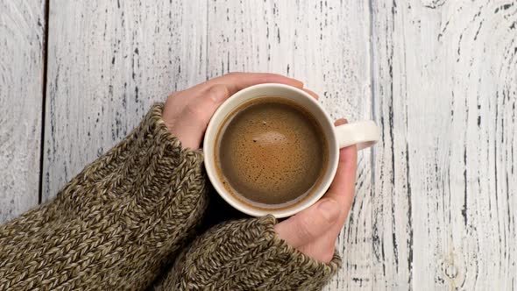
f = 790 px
The vector from pixel (278, 27) to the white ceramic mug near (314, 108) has a length of 10.6 cm.
The depth at pixel (358, 212) is 62.0 cm.
The camera sees the white ceramic mug near (314, 108) at a depth of 54.9 cm.
